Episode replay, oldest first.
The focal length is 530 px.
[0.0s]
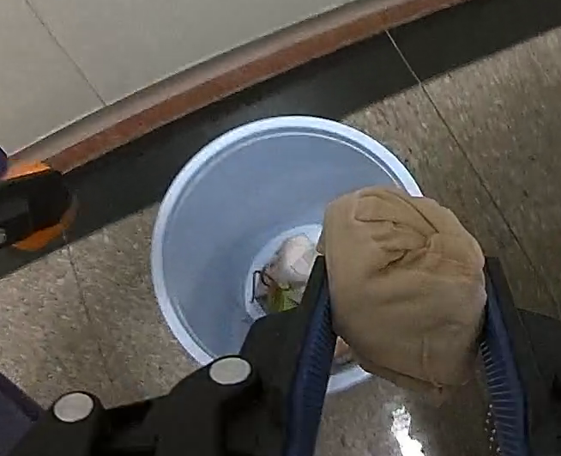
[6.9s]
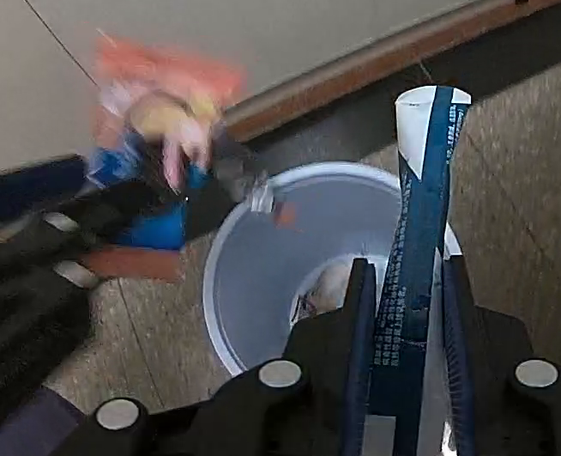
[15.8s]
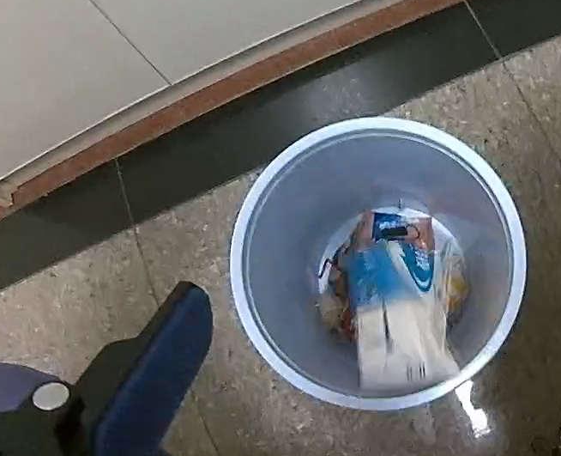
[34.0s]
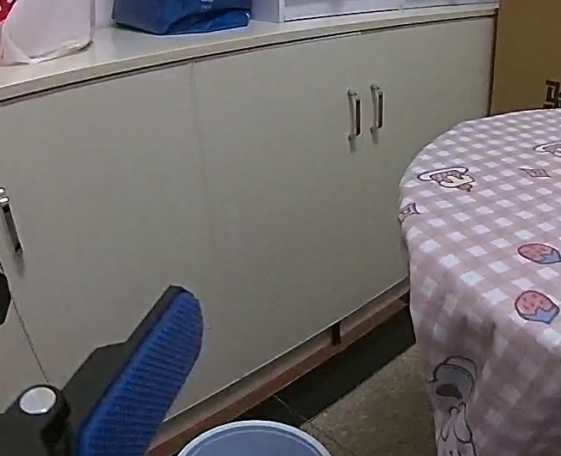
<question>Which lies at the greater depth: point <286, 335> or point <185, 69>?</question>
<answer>Point <286, 335>.</answer>
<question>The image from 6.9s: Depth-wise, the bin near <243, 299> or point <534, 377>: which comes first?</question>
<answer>Point <534, 377>.</answer>
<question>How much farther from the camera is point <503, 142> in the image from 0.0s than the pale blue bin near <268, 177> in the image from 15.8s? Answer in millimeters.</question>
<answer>249 millimetres.</answer>
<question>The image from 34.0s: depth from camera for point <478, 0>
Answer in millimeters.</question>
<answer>1341 millimetres.</answer>
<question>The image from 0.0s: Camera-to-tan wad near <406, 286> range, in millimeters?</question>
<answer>103 millimetres.</answer>
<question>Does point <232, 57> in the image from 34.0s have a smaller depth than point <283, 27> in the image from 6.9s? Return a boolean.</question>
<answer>False</answer>
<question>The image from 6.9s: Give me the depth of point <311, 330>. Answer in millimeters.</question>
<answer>100 millimetres.</answer>
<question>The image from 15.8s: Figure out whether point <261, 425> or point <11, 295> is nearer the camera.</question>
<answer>Point <261, 425>.</answer>
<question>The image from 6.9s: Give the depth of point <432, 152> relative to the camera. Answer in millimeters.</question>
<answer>130 millimetres.</answer>
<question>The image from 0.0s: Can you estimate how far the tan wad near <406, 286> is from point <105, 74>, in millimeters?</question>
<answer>657 millimetres.</answer>
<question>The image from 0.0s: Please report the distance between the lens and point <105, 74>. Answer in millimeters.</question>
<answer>667 millimetres.</answer>
